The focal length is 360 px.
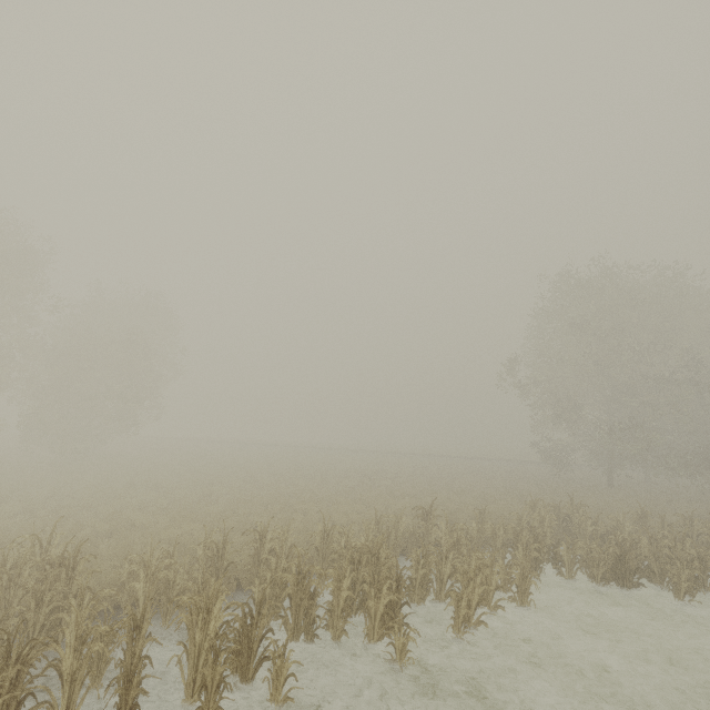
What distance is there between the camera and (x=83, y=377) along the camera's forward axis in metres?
29.0

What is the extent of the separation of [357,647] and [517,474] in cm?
2802

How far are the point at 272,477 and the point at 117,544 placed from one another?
47.8 feet

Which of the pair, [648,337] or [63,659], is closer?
[63,659]

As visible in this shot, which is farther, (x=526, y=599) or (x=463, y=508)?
(x=463, y=508)

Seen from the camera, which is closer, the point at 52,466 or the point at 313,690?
the point at 313,690

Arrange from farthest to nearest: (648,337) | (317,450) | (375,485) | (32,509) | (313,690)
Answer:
1. (317,450)
2. (648,337)
3. (375,485)
4. (32,509)
5. (313,690)

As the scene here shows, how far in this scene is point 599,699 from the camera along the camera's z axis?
718cm

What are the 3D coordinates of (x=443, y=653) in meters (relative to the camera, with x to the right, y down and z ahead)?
(2.01, 6.83, 8.11)

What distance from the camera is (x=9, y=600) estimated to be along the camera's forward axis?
6.98 m

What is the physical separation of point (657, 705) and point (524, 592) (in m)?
3.03

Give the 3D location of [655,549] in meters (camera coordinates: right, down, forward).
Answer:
(9.91, 6.43, 11.73)

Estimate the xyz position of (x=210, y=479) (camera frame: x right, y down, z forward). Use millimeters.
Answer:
(-9507, 8196, 23312)

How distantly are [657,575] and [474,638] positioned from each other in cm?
735

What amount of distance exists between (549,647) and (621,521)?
8.02 metres

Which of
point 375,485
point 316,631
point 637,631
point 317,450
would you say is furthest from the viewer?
point 317,450

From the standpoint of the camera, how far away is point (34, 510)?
14914 millimetres

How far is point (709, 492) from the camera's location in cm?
2725

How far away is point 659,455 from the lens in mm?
25812

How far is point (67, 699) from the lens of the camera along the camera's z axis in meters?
5.36

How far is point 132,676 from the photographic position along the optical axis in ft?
17.5

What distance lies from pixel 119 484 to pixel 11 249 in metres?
18.5

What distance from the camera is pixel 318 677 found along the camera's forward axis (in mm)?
7035
